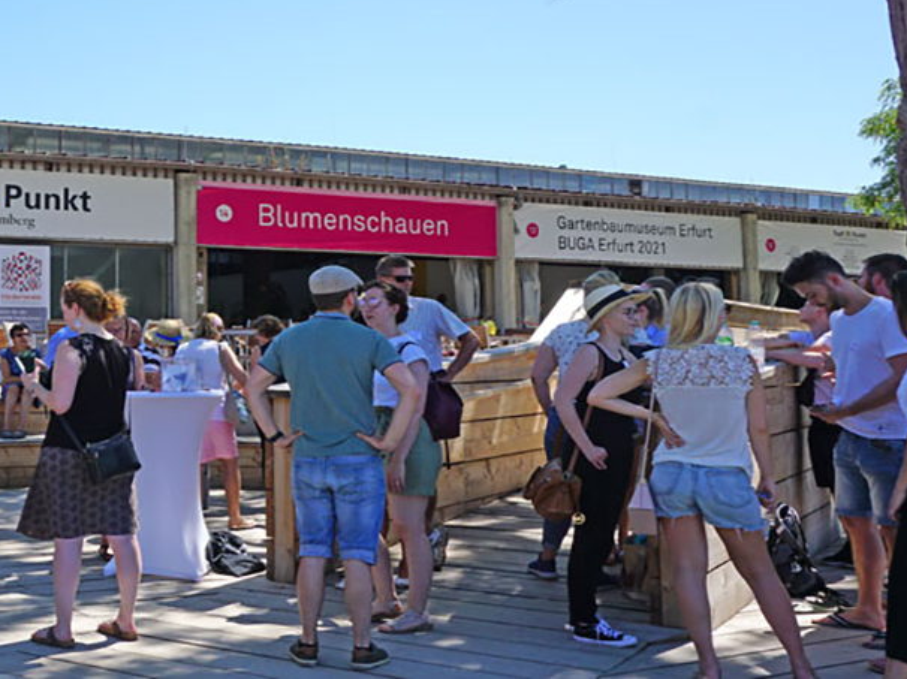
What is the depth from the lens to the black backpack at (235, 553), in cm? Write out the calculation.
Edge pixels: (207, 560), (264, 560)
Actual size across the view ≈ 33.8 cm
Size in the image = 264 - 207 = 57 px
Focal length ≈ 1130 px
Depth = focal length · actual size / size in the image = 1130 · 33.8 / 57 = 670.1 cm
